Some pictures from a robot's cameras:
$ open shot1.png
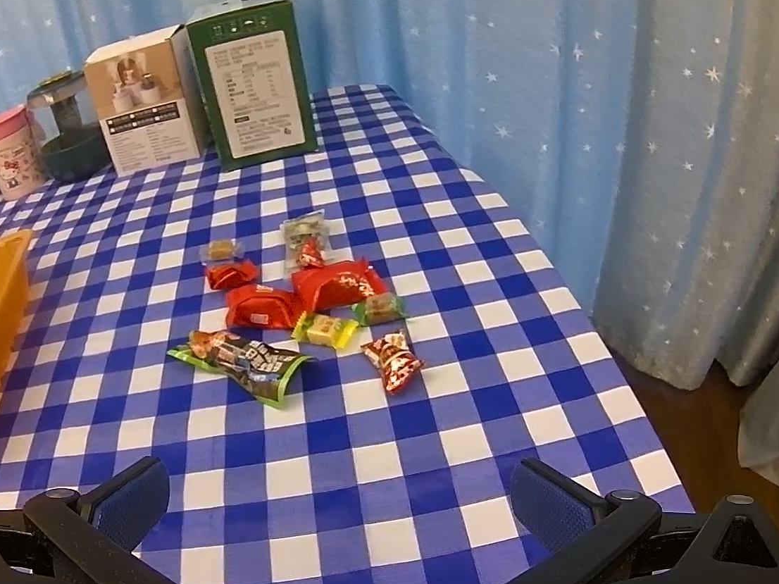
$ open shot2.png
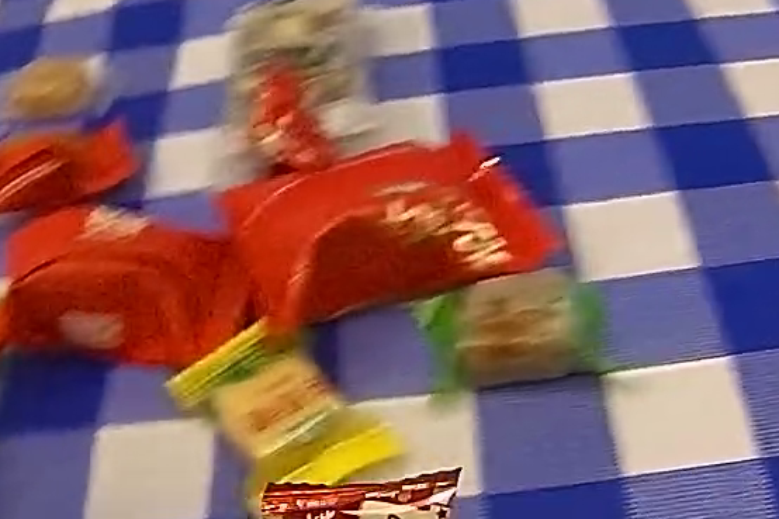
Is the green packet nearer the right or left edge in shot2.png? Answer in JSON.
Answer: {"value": "right"}
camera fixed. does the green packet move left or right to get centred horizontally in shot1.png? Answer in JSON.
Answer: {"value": "right"}
